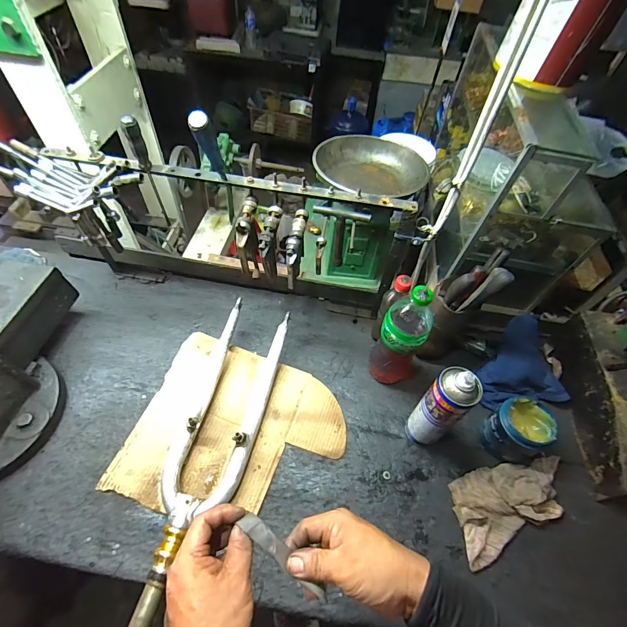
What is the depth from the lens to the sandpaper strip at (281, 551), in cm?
36.6
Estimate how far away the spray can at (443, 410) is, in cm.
58.5
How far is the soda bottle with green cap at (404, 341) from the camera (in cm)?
63.1
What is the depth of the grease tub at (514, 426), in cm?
63.2
